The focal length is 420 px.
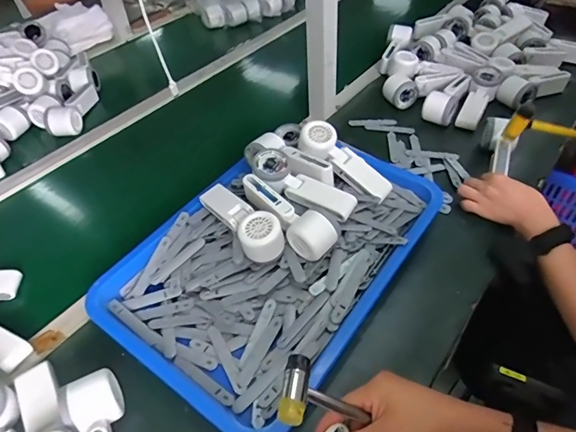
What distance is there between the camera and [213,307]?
0.568 m

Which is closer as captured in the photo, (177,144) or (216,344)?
(216,344)

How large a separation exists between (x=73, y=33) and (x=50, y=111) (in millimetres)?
416

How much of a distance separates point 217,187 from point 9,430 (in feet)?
1.281

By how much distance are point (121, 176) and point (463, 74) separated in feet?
2.610

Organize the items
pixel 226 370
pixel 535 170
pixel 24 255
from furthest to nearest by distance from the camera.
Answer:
pixel 24 255
pixel 535 170
pixel 226 370

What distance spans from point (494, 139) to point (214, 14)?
0.911 metres

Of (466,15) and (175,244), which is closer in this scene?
(175,244)

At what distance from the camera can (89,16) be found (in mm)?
1185

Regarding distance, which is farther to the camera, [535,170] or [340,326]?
[535,170]

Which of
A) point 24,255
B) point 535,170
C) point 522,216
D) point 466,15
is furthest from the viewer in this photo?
point 466,15

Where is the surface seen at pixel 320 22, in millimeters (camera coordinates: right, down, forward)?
(56, -336, 736)

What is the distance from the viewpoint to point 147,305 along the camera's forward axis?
0.583m

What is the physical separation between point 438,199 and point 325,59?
0.333m

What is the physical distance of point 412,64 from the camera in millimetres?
936

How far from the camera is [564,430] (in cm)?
38.4

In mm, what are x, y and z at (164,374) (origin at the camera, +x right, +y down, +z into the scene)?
(-141, 181, 485)

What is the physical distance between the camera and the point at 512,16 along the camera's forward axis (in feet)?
3.615

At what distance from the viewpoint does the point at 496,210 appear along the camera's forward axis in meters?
0.631

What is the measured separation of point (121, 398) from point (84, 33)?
3.517 feet

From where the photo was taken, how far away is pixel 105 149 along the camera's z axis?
3.183 ft

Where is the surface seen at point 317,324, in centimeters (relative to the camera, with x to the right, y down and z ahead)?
(3.7, 13.6, 53.3)

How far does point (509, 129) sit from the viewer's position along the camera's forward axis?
70.4cm
